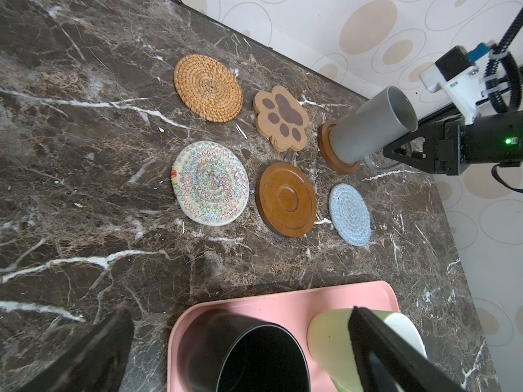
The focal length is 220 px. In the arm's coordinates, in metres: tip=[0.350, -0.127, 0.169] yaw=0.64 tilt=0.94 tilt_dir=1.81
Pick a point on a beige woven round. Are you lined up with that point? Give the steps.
Beige woven round: at (206, 85)
Going straight down, the gripper lands at: (167, 304)
Gap right in the picture ~ 0.021 m
Gap up in the picture ~ 0.273 m
Picture right, in the arm's axes = (cos(yaw), sin(yaw)) = (cos(0.64), sin(0.64)) = (0.802, 0.597)
Picture up, in the arm's axes = (-sin(yaw), cos(yaw)) = (-0.597, 0.802)
Move = gap right * picture right + gap up * picture up = 0.021 * (0.802, 0.597) + 0.273 * (-0.597, 0.802) = (-0.146, 0.231) m
New position = tip + move = (0.350, -0.127) + (-0.146, 0.231) = (0.204, 0.104) m
Length of the move = sqrt((-0.146)**2 + 0.231**2) = 0.273 m
Lined up (within 0.02 m)? 0.273 >= 0.02, so no
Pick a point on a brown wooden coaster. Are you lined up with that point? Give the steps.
Brown wooden coaster: at (284, 192)
Going straight down, the gripper lands at: (167, 304)
Gap right in the picture ~ 0.155 m
Gap up in the picture ~ 0.140 m
Picture right, in the arm's axes = (cos(yaw), sin(yaw)) = (cos(0.64), sin(0.64)) = (0.802, 0.597)
Picture up, in the arm's axes = (-sin(yaw), cos(yaw)) = (-0.597, 0.802)
Move = gap right * picture right + gap up * picture up = 0.155 * (0.802, 0.597) + 0.140 * (-0.597, 0.802) = (0.041, 0.205) m
New position = tip + move = (0.350, -0.127) + (0.041, 0.205) = (0.391, 0.078) m
Length of the move = sqrt(0.041**2 + 0.205**2) = 0.209 m
Lined up (within 0.02 m)? 0.209 >= 0.02, so no
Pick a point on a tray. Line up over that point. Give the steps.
Tray: at (291, 308)
Going straight down, the gripper lands at: (167, 304)
Gap right in the picture ~ 0.158 m
Gap up in the picture ~ -0.010 m
Picture right, in the arm's axes = (cos(yaw), sin(yaw)) = (cos(0.64), sin(0.64)) = (0.802, 0.597)
Picture up, in the arm's axes = (-sin(yaw), cos(yaw)) = (-0.597, 0.802)
Move = gap right * picture right + gap up * picture up = 0.158 * (0.802, 0.597) + (-0.010) * (-0.597, 0.802) = (0.133, 0.086) m
New position = tip + move = (0.350, -0.127) + (0.133, 0.086) = (0.483, -0.041) m
Length of the move = sqrt(0.133**2 + 0.086**2) = 0.158 m
Lined up already (within 0.02 m)? 0.158 >= 0.02, so no
